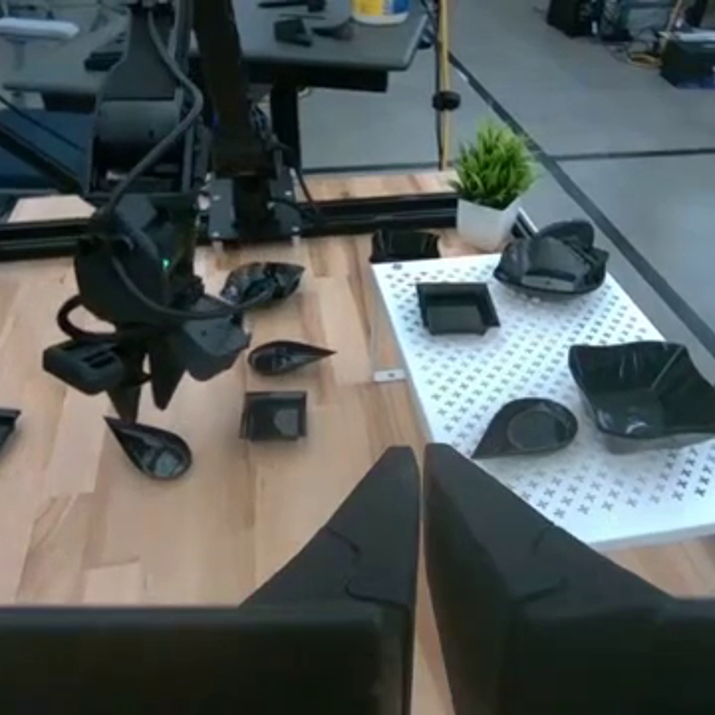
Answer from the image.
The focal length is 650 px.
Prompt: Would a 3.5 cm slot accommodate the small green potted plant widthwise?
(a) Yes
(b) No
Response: b

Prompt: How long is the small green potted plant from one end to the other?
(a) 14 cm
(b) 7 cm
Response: a

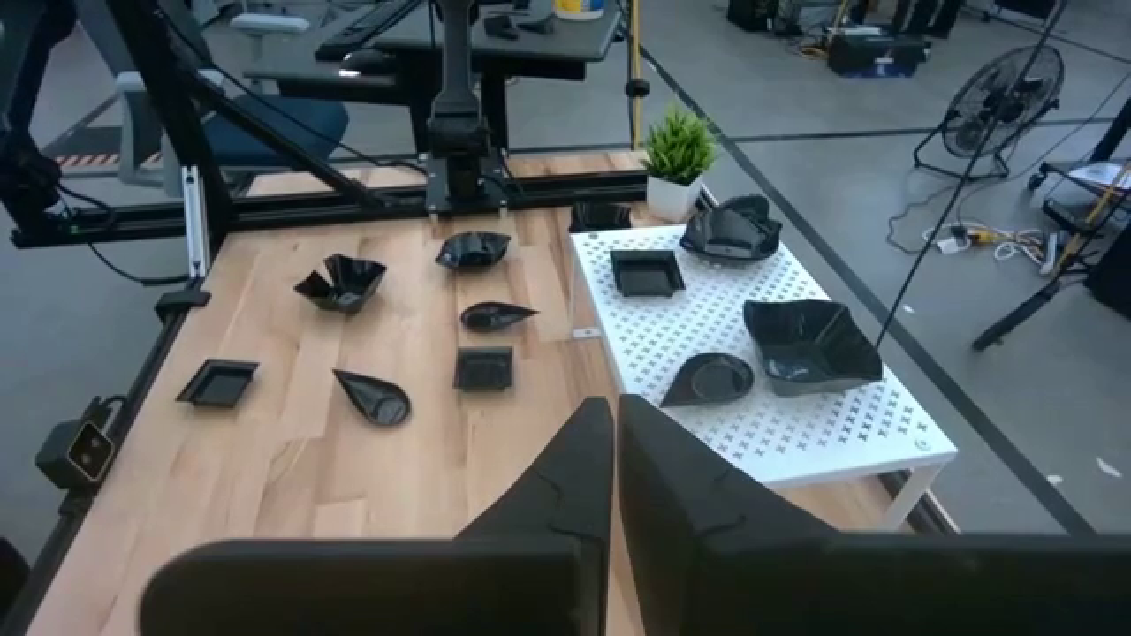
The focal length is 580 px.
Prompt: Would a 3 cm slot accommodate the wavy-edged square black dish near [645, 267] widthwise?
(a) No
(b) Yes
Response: a

